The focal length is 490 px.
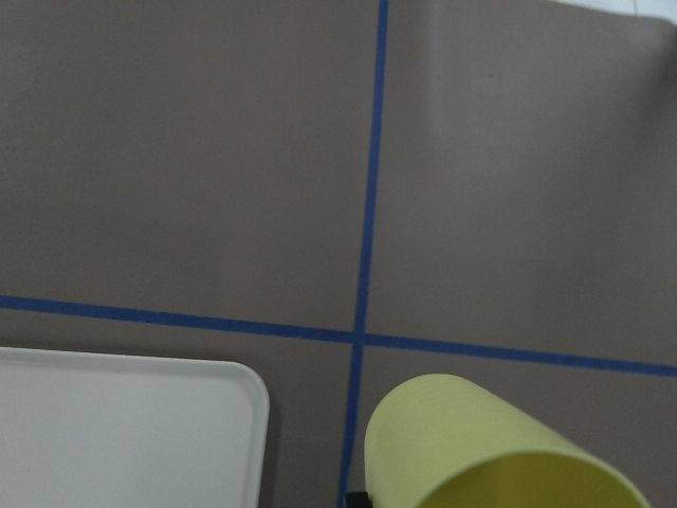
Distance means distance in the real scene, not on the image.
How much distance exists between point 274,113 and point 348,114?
0.236ft

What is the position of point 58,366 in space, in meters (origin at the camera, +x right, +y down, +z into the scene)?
(-0.213, 0.083, 0.373)

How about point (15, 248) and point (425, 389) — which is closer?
point (425, 389)

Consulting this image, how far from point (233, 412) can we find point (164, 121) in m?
0.265

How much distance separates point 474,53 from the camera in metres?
0.526

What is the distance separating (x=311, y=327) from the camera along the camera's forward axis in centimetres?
41.6

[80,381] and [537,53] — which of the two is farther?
[537,53]

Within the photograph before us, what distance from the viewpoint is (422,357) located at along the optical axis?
1.393 feet

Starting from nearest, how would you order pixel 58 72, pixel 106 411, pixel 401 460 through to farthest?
pixel 401 460, pixel 106 411, pixel 58 72

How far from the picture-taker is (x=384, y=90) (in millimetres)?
496

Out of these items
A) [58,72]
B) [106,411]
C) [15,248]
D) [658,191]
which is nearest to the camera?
[106,411]

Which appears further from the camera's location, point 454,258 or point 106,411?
point 454,258

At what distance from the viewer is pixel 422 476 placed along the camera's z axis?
0.152 m

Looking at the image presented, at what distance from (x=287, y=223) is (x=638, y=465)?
0.376 meters

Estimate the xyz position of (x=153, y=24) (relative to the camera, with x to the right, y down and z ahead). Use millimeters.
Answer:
(-179, -225, 475)

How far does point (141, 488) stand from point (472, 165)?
1.315 feet

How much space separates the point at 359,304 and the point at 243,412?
0.425 feet

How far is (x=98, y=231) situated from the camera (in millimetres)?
411

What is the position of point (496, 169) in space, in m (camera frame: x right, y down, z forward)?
(0.157, -0.087, 0.490)

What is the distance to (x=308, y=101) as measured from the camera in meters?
0.479

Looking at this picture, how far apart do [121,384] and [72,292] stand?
0.085 m

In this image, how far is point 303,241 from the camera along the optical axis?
43.7 centimetres

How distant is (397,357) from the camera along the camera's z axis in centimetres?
42.1
